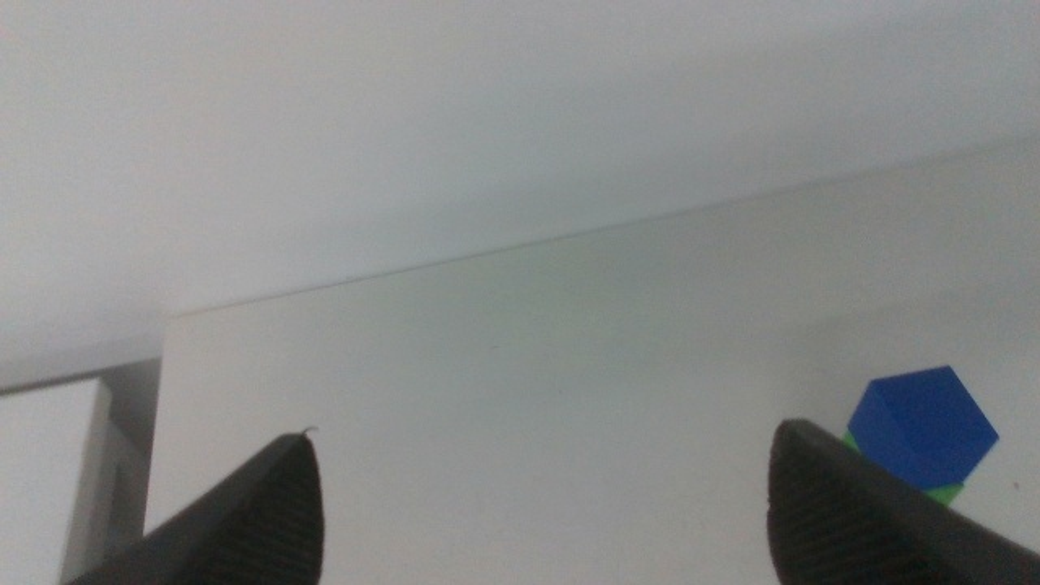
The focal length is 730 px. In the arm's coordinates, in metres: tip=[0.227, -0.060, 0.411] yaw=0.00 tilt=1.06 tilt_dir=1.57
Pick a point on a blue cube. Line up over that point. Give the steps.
Blue cube: pixel (920, 426)
Going straight down, the gripper lands: below the image
Error right in the image ~ 0.210 m
Error up in the image ~ 0.146 m
Image right, in the arm's axes = (cos(yaw), sin(yaw)) = (cos(0.00), sin(0.00)) = (1.000, 0.000)
Image up, in the arm's axes = (-sin(yaw), cos(yaw)) = (0.000, 1.000)
Move = error right * image right + error up * image up = 0.210 * (1.000, 0.000) + 0.146 * (0.000, 1.000) = (0.210, 0.146) m
Goal = tip + move = (0.227, -0.060) + (0.210, 0.146) = (0.437, 0.086) m
Length of the move = sqrt(0.210**2 + 0.146**2) = 0.256 m
Lined up already (within 0.02 m)? 0.256 >= 0.02, so no
